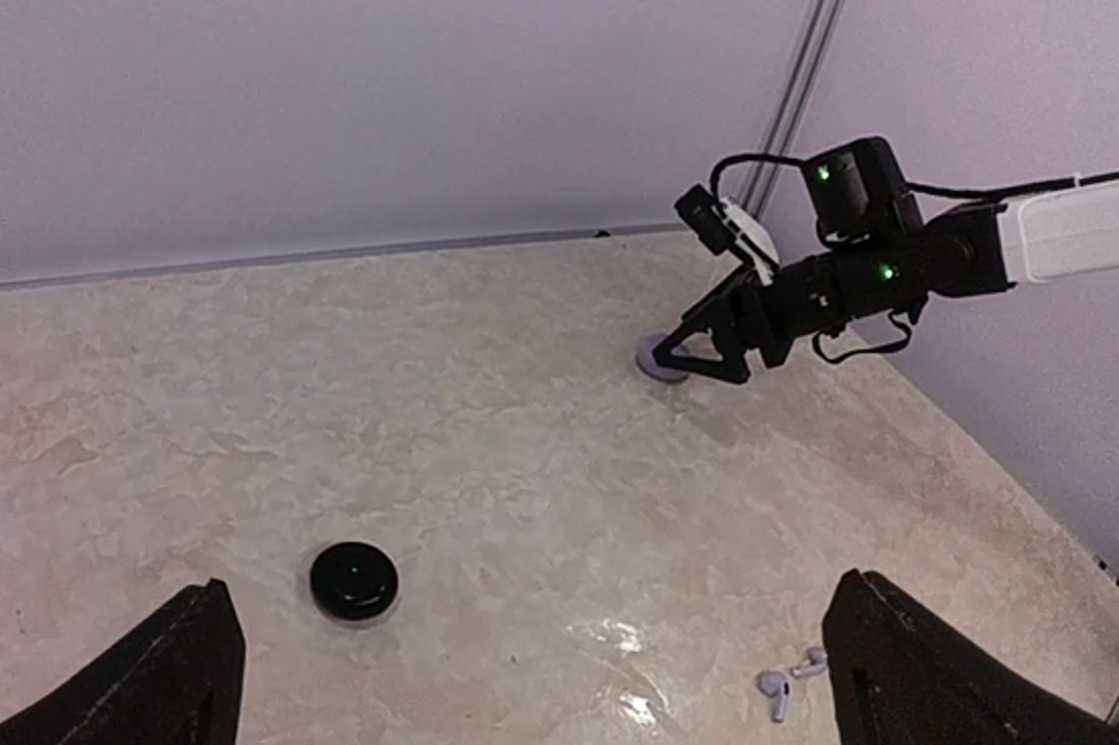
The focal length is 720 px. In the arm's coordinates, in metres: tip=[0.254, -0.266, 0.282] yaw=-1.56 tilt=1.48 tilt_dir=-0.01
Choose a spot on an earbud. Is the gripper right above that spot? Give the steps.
Earbud: at (774, 687)
Spot straight below the gripper: below the image
Offset right in the image ≈ 0.221 m
Offset up in the image ≈ 0.128 m
Image right, in the arm's axes = (cos(yaw), sin(yaw)) = (cos(-1.56), sin(-1.56)) = (0.011, -1.000)
Image up, in the arm's axes = (-sin(yaw), cos(yaw)) = (1.000, 0.011)
Move = offset right × image right + offset up × image up = 0.221 × (0.011, -1.000) + 0.128 × (1.000, 0.011) = (0.130, -0.220) m
Target = tip + move = (0.254, -0.266) + (0.130, -0.220) = (0.384, -0.486) m
Distance to move = √(0.130² + (-0.220)²) = 0.256 m
Lined up (within 0.02 m)? 0.256 ≥ 0.02, so no
